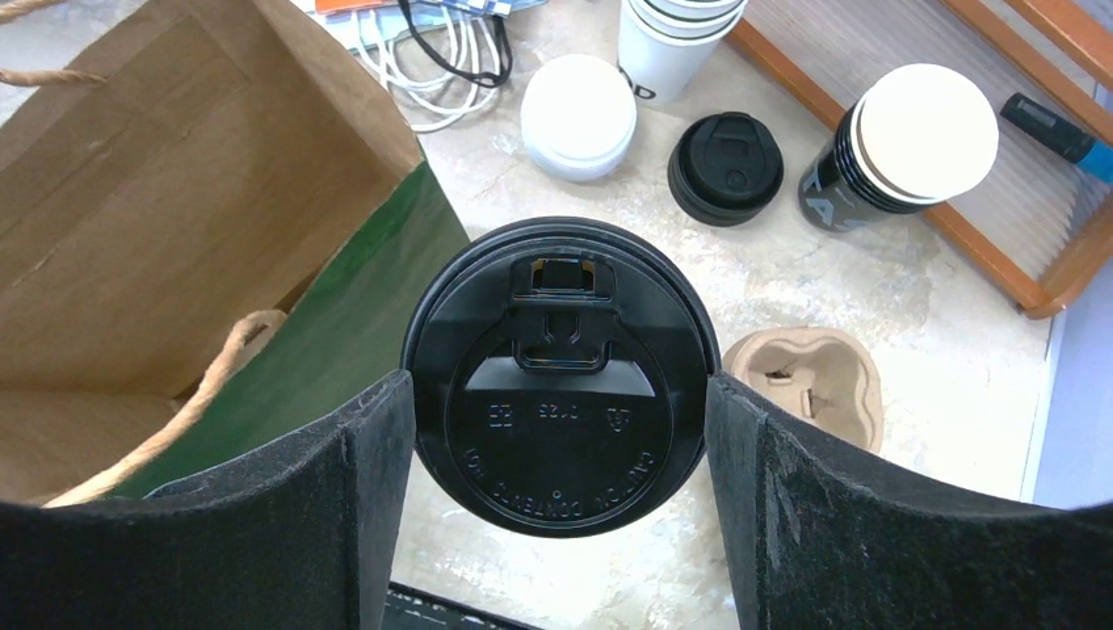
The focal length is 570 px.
Question: I'm about to grab the white lid at (929, 131). How wide is it? [cm] Leave out the unit.
Answer: 8.8

Question: Measured side to side, is the black lid at (725, 163) larger than 4 centimetres?
Answer: yes

Question: The black lid at (725, 163) is how far from the white lid at (929, 131)? [cm] Leave out the unit.
Answer: 13.7

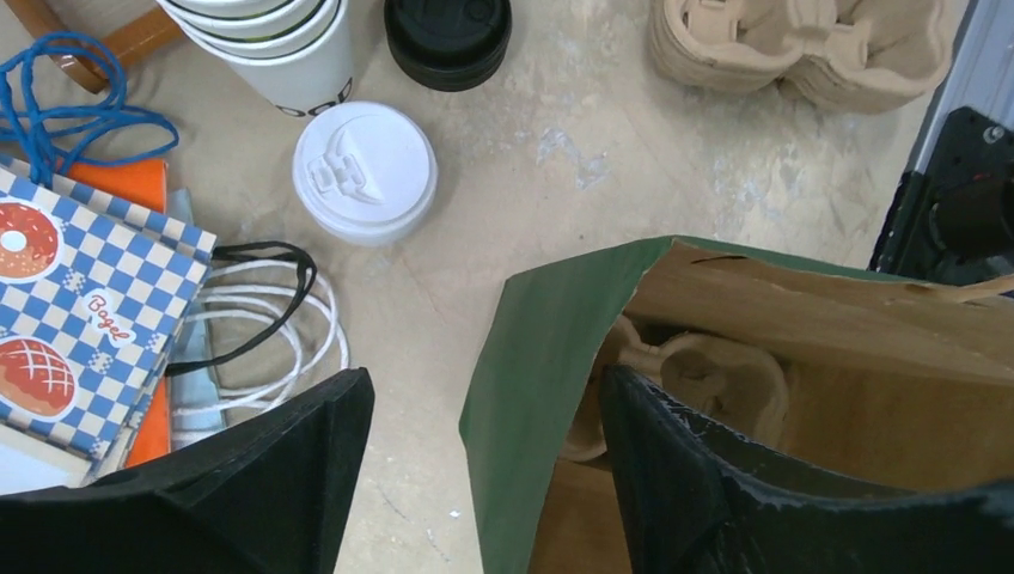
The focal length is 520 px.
Question: The white lid at (364, 164) is how far from the black lid at (449, 35)? [cm] Leave out the unit.
Answer: 10.7

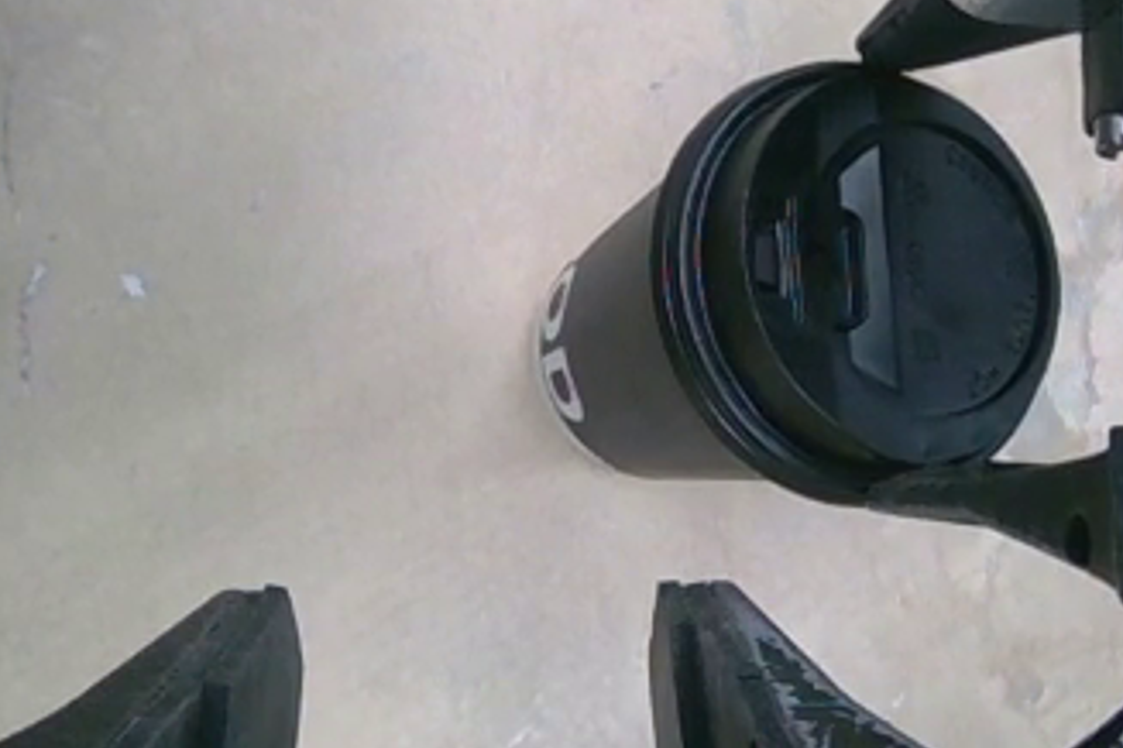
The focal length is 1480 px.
Question: The black cup at (795, 334) is how far from the black lid at (874, 231)? [cm] Leave out the unit.
Answer: 3.0

